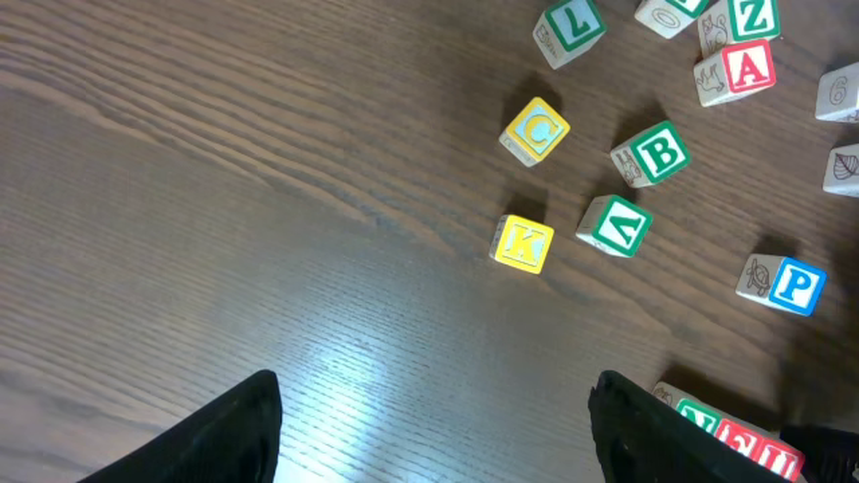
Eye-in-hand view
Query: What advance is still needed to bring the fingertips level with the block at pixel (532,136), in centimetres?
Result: 19.8 cm
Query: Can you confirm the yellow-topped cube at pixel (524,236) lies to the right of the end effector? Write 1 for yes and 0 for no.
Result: 1
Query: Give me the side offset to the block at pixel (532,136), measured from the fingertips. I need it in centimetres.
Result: 6.1 cm to the right
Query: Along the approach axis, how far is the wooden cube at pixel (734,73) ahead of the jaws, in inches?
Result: 8.5 in
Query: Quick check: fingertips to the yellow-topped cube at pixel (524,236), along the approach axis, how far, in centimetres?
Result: 17.3 cm
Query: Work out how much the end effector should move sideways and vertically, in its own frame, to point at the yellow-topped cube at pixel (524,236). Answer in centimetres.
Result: 5.7 cm to the right; 4.3 cm down
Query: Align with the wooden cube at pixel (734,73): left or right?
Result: Right
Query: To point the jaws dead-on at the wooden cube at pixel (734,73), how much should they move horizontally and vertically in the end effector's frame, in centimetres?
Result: 18.7 cm to the right; 4.9 cm up
